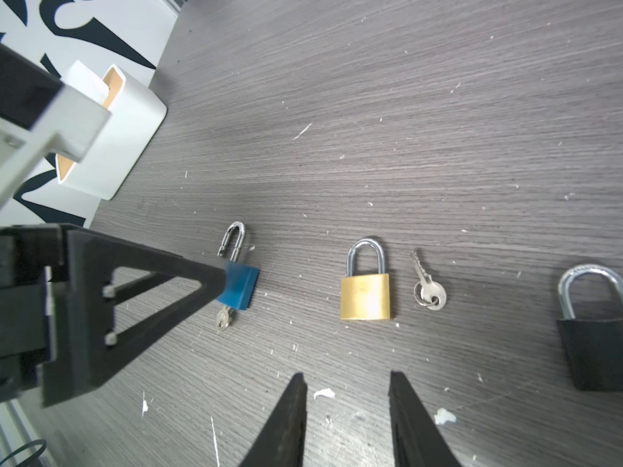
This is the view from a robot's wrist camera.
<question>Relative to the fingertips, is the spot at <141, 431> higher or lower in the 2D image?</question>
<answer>lower</answer>
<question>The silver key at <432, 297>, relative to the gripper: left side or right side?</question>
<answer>right</answer>
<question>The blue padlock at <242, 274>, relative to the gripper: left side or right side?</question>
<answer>left</answer>
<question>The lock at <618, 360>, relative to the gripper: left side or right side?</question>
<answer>right</answer>
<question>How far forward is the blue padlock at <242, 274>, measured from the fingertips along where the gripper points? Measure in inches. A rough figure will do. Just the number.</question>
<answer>5</answer>
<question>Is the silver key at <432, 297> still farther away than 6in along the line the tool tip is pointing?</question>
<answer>no</answer>
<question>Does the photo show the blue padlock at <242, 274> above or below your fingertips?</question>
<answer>above</answer>
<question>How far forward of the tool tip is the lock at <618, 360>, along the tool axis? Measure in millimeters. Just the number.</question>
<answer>12</answer>
